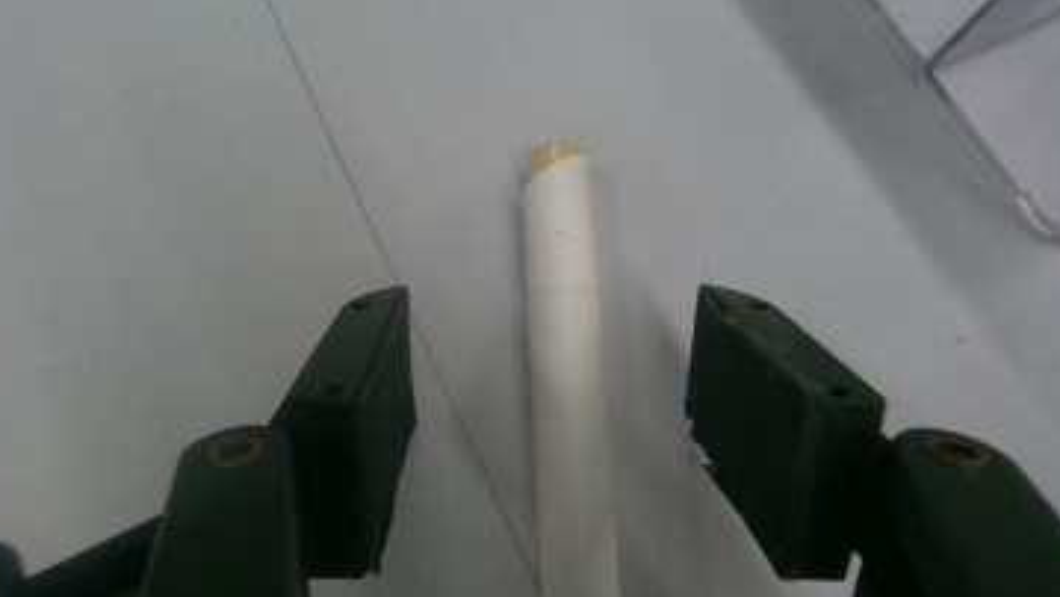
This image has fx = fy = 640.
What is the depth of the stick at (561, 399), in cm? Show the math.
Actual span ~ 1.3 cm
Edges: (530, 402), (604, 397)
Span in the image = sqrt((604 - 530)**2 + (402 - 397)**2) = 74 px
Depth = focal length * actual span / span in the image = 640 * 1.3 / 74 = 11.2 cm
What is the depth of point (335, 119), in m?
0.135
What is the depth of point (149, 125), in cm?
13.7
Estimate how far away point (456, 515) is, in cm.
11.5
